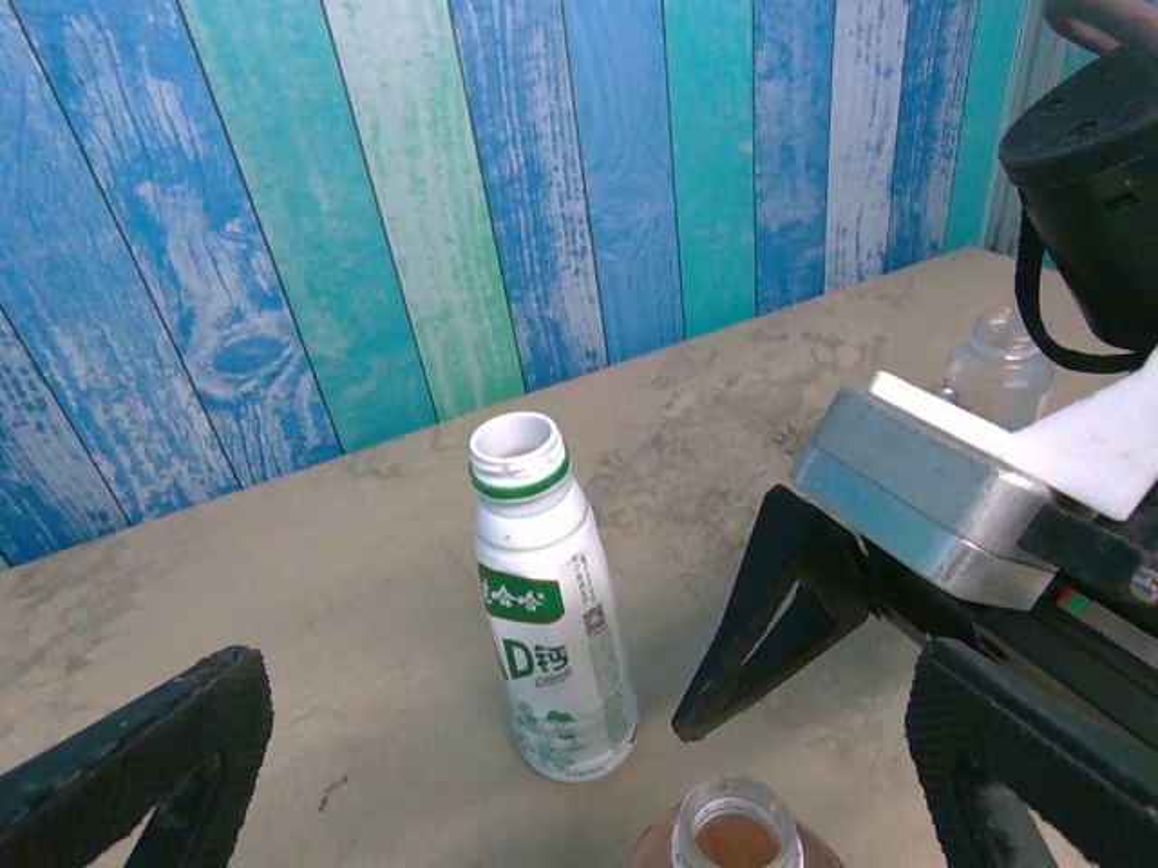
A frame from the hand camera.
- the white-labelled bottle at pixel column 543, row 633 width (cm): 5
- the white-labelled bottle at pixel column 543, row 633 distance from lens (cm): 30
